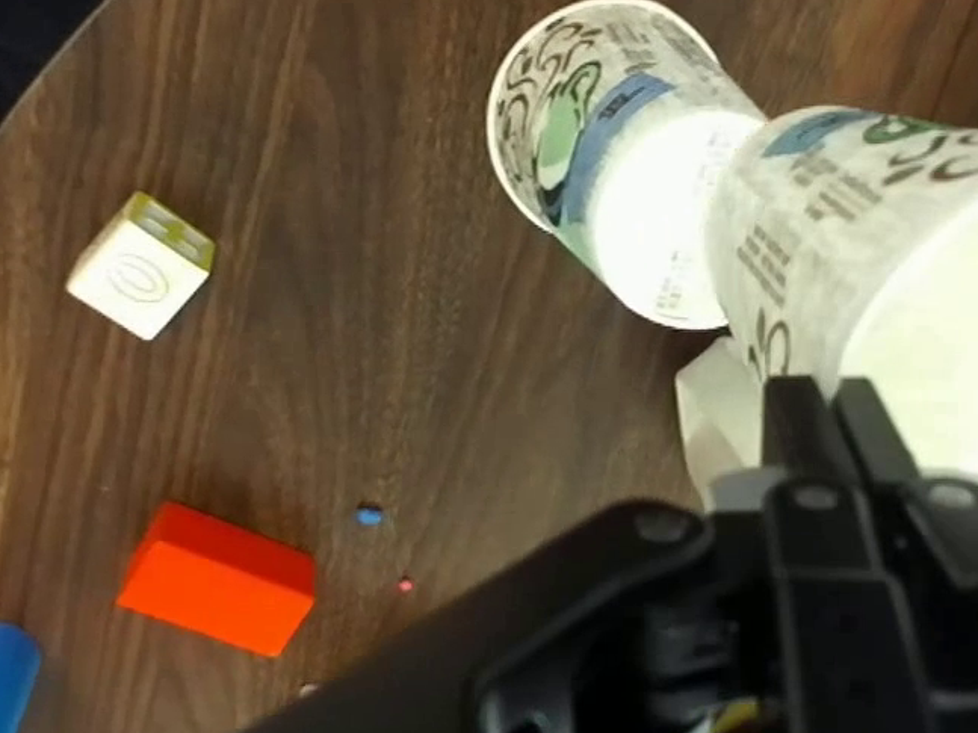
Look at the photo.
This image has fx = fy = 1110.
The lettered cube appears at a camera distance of 14 in.
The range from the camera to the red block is 15 in.
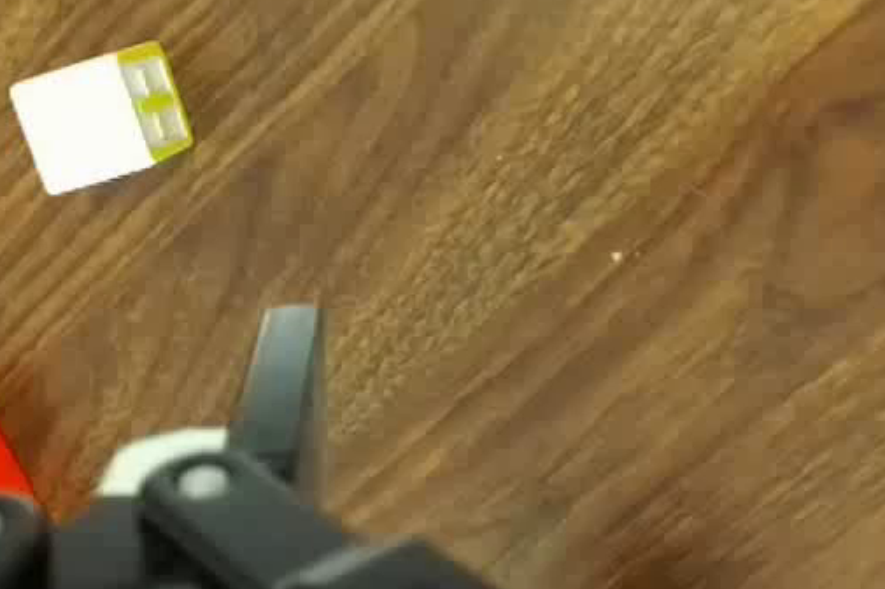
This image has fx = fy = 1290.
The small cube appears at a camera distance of 13 in.
